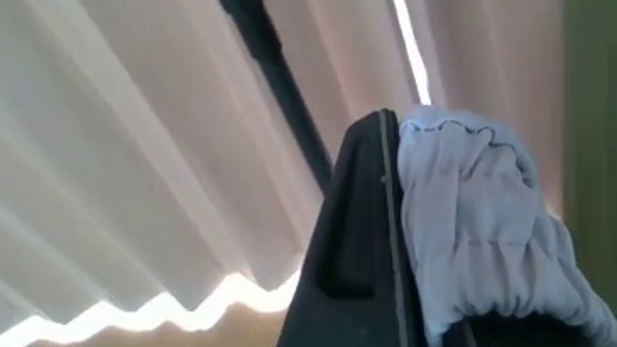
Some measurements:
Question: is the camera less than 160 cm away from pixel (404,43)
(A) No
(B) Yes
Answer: B

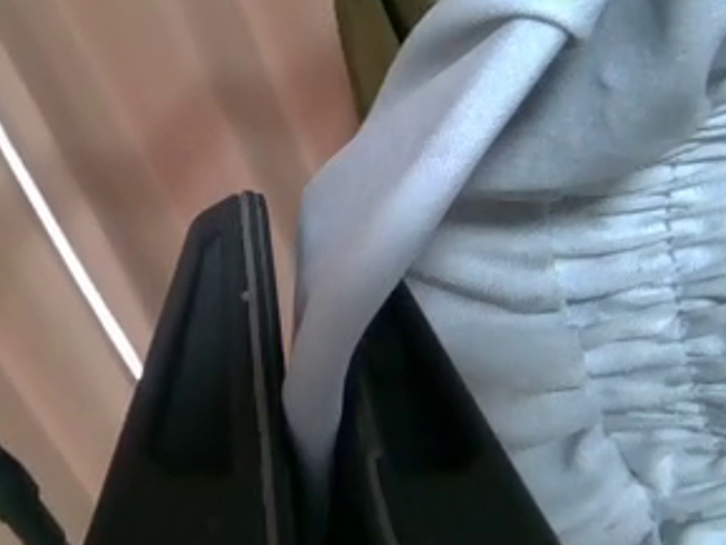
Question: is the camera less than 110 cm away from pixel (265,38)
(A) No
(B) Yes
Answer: B

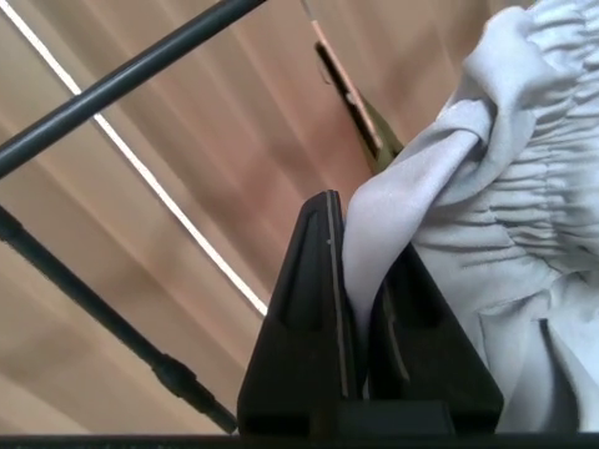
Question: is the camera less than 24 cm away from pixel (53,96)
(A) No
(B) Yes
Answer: A

